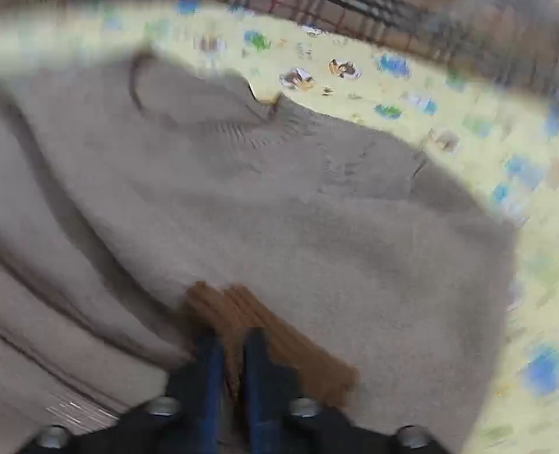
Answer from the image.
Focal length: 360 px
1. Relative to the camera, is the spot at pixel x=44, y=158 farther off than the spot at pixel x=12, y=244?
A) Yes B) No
A) Yes
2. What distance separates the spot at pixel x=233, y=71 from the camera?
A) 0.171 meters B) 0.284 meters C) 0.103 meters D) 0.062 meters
B) 0.284 meters
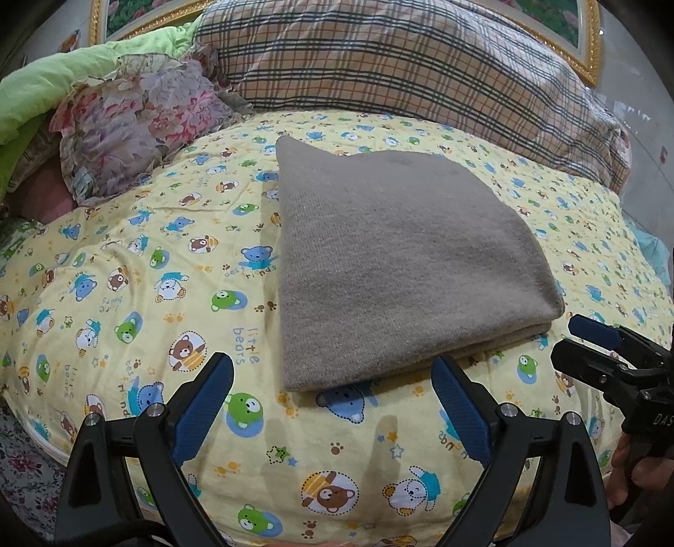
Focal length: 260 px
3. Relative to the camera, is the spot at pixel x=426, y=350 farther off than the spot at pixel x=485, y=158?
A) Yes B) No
B) No
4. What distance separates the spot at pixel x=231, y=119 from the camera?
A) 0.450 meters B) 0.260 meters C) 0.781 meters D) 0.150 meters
A) 0.450 meters
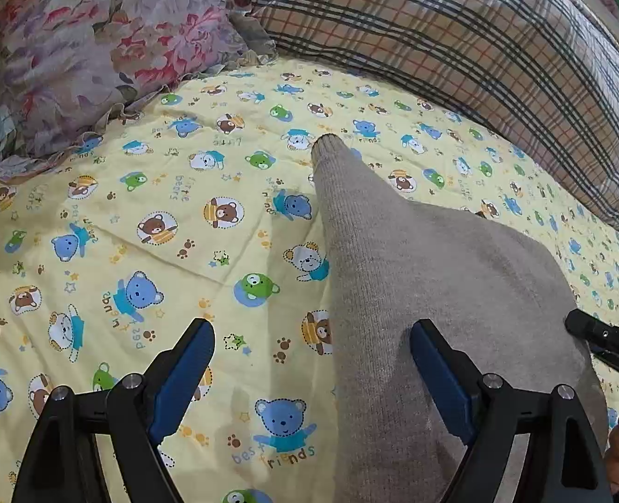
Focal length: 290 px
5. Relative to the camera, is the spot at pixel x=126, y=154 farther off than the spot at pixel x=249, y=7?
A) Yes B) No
B) No
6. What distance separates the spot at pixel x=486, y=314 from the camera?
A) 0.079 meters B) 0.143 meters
B) 0.143 meters
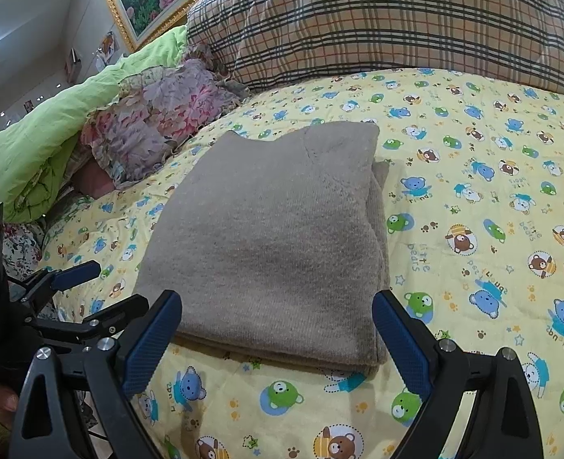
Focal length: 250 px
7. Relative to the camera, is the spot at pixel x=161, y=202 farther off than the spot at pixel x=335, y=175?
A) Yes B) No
A) Yes
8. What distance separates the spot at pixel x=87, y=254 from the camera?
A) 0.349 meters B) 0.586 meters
A) 0.349 meters
